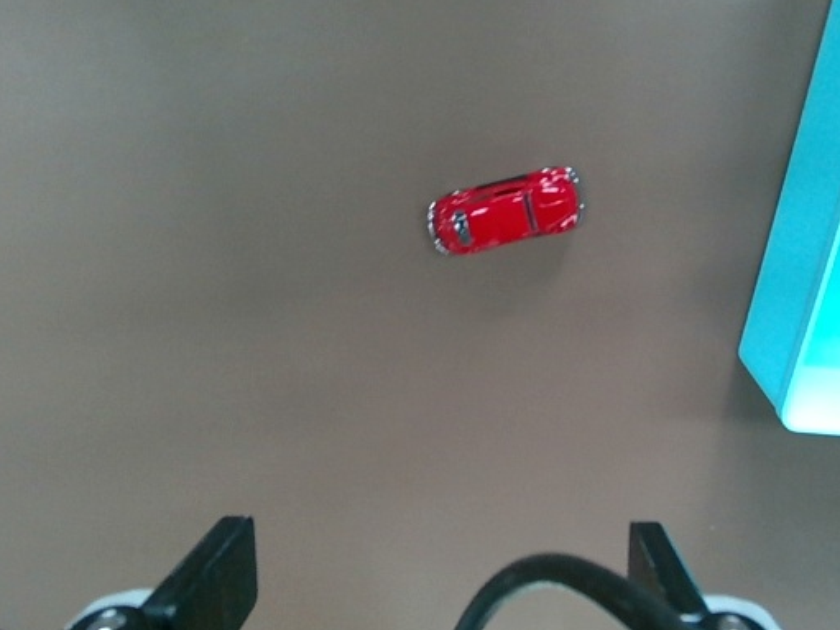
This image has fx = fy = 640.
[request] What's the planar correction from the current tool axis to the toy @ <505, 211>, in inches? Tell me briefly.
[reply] It's 0.9 inches to the right and 3.5 inches up.
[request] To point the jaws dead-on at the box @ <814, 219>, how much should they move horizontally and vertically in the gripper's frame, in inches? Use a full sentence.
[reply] Move the gripper 8.2 inches to the right and 3.3 inches up.
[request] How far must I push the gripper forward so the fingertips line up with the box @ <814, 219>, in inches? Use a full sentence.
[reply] To be level with the box @ <814, 219>, the gripper must still advance 8.8 inches.
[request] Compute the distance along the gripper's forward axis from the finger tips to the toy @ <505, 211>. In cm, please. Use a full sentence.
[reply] Measured along the approach axis, the fingertips are short of the toy @ <505, 211> by 22.9 centimetres.
